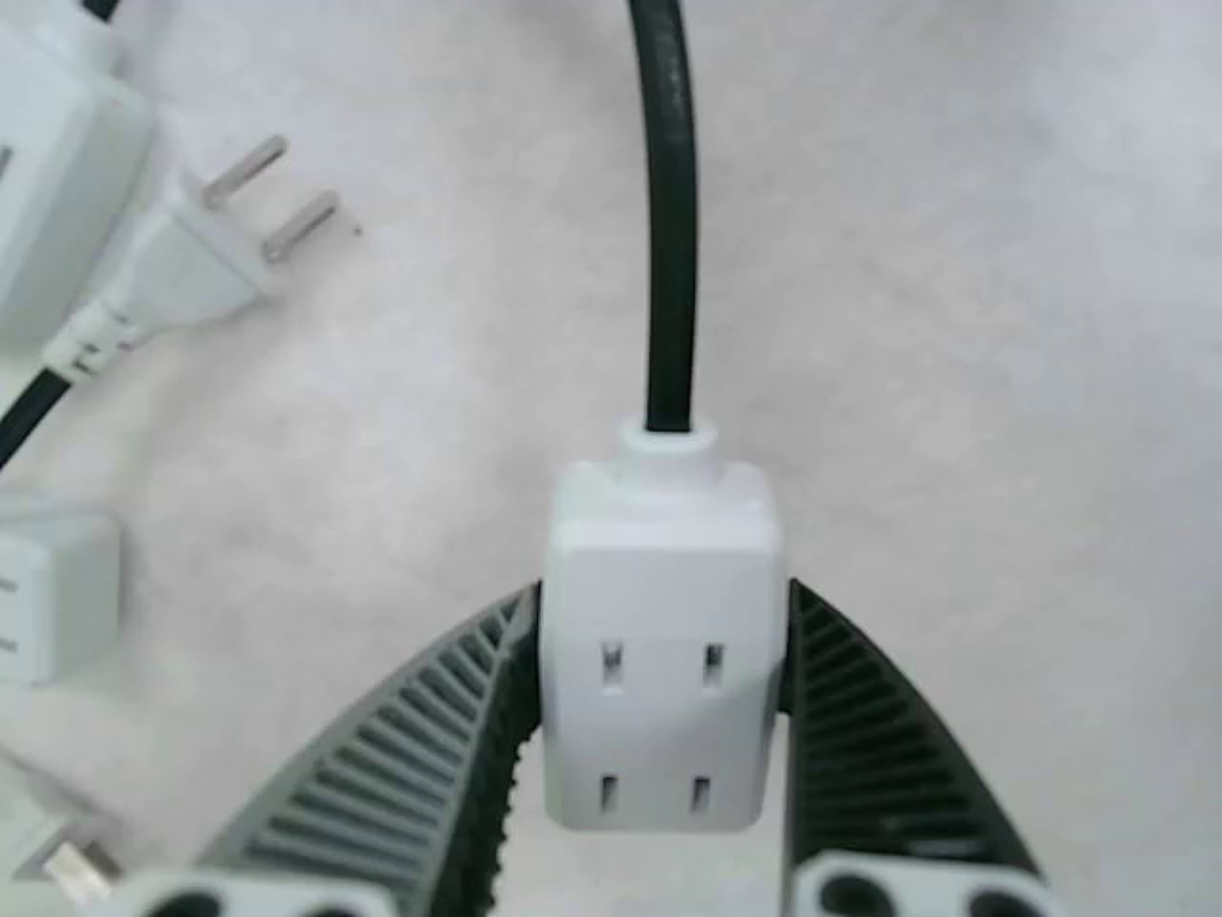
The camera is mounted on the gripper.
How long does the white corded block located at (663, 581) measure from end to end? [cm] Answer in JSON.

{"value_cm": 5.4}

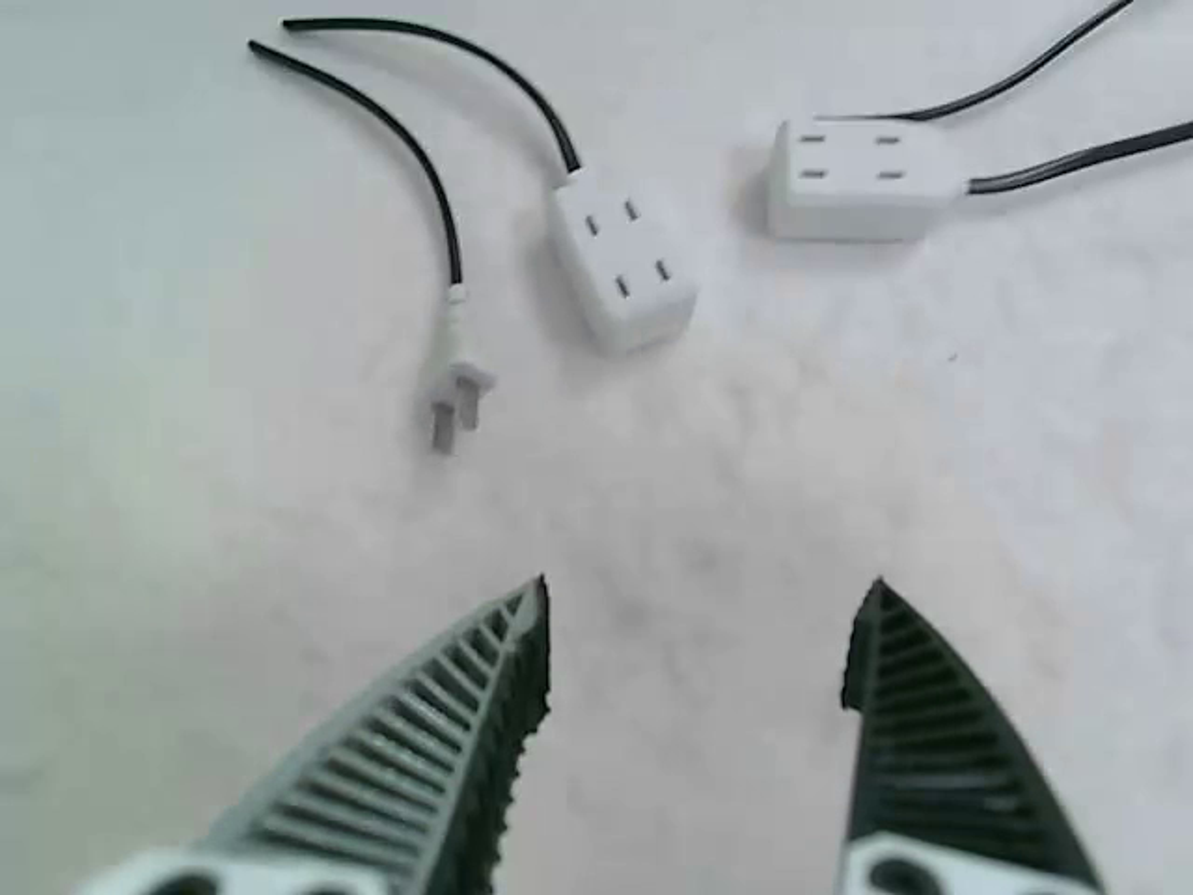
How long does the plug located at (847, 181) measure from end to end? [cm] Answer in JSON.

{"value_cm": 5.5}

